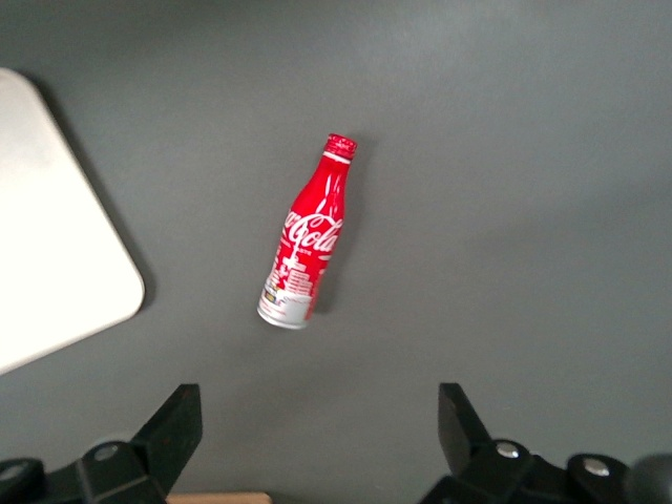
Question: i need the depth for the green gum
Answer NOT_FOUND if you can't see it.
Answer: NOT_FOUND

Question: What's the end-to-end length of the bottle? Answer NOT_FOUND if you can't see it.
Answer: 18.6 centimeters

